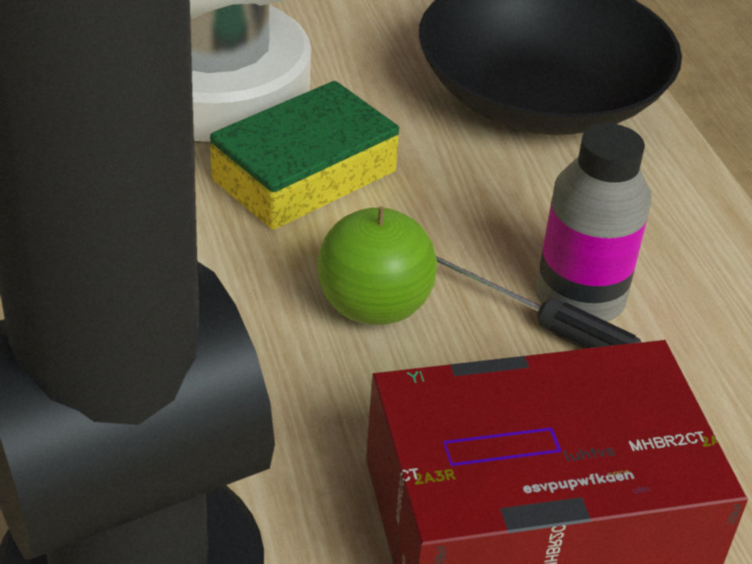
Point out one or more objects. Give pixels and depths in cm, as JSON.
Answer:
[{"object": "bowl", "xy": [551, 59], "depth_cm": 86.4}, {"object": "bottle", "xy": [596, 223], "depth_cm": 64.4}]

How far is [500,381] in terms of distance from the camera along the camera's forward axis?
0.574m

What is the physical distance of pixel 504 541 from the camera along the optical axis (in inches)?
20.42

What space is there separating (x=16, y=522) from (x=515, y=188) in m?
0.403

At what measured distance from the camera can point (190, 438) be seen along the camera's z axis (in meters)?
0.440

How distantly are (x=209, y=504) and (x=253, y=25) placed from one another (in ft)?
1.068

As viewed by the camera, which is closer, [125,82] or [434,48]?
[125,82]

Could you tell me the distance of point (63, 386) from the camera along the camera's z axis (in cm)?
41.7

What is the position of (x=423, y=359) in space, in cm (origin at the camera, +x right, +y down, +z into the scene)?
(2.3, 3.8, 66.3)

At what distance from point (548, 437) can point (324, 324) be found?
164 millimetres

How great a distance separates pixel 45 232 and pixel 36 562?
197 millimetres

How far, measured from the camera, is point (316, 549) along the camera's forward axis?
575mm

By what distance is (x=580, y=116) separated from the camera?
755 millimetres

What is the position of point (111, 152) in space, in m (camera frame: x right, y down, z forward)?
(-0.070, -0.034, 0.354)

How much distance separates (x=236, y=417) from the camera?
446 millimetres

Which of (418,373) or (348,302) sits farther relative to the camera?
(348,302)

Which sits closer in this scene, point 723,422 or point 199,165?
point 723,422

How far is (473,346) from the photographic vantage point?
672 mm
